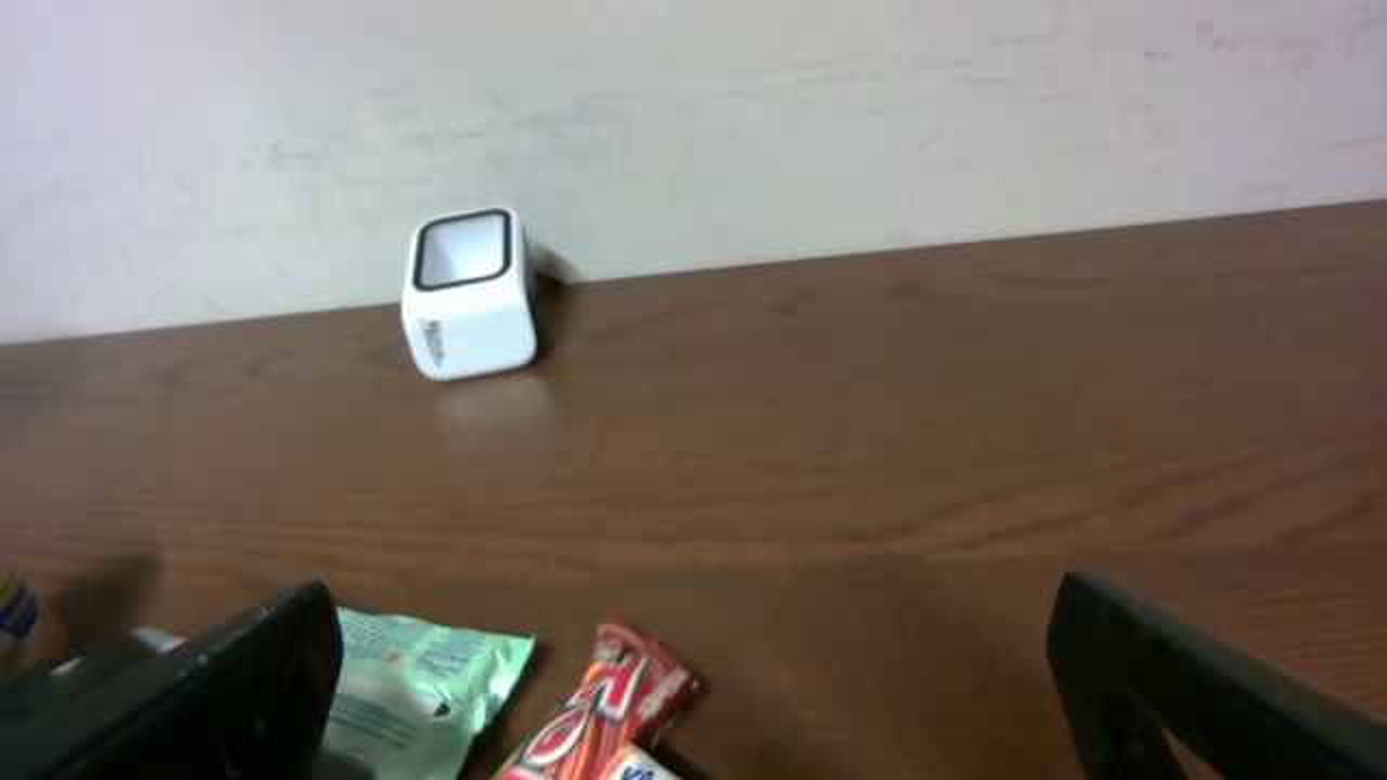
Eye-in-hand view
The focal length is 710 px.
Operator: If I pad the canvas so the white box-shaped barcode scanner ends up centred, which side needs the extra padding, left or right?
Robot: left
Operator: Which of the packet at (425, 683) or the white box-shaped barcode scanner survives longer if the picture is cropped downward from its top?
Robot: the packet
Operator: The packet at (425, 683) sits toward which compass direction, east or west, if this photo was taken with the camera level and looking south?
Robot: east
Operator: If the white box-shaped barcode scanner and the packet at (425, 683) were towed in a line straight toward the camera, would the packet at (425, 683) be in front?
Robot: yes
